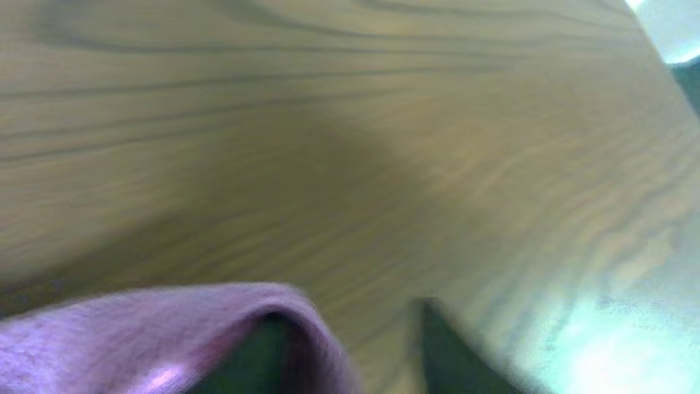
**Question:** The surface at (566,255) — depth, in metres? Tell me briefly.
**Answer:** Depth: 0.247 meters.

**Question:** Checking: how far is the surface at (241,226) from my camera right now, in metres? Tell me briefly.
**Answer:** Its depth is about 0.172 meters.

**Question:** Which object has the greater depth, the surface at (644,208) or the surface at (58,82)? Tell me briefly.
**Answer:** Looks like the surface at (644,208).

